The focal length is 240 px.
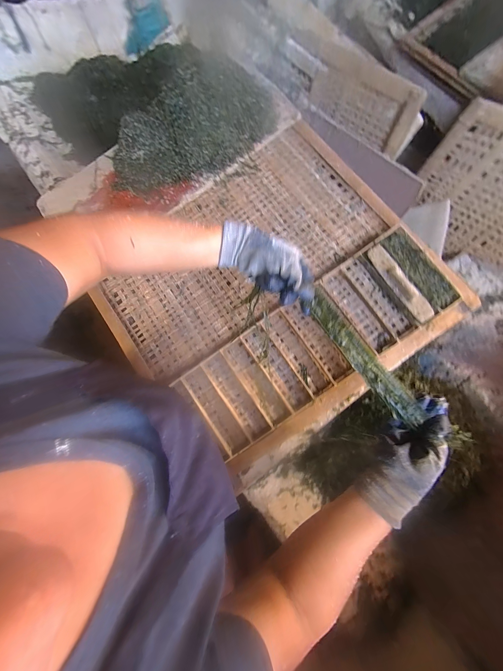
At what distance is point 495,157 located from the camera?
2.142ft

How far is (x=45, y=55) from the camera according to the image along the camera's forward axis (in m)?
1.012

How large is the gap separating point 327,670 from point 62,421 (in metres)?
0.762

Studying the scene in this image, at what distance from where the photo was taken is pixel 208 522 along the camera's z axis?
0.256 meters

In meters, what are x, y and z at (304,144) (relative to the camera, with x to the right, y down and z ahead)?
(0.155, -0.561, 0.695)

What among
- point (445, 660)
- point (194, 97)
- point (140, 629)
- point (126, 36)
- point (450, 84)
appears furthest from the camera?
point (450, 84)

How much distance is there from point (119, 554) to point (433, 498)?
2.808ft

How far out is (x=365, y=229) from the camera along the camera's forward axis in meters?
0.629

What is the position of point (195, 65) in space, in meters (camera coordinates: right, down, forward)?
(-0.143, -0.686, 0.600)

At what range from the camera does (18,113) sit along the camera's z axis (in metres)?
0.972

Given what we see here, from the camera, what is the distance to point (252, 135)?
0.677 meters

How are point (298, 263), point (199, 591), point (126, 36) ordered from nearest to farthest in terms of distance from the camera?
point (199, 591) → point (298, 263) → point (126, 36)

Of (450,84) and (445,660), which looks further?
(450,84)

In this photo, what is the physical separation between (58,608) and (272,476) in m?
0.571

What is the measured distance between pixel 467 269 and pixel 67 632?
1.120 m

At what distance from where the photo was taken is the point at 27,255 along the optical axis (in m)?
0.227

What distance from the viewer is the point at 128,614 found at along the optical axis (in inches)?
6.44

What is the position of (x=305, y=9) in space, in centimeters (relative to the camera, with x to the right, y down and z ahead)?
(19.1, -115.5, 83.6)

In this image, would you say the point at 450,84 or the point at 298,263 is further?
the point at 450,84

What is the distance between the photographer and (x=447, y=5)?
1.296 m

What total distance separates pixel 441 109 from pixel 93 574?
2190mm

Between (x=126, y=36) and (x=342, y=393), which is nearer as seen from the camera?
(x=342, y=393)

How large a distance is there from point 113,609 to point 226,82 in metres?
0.928
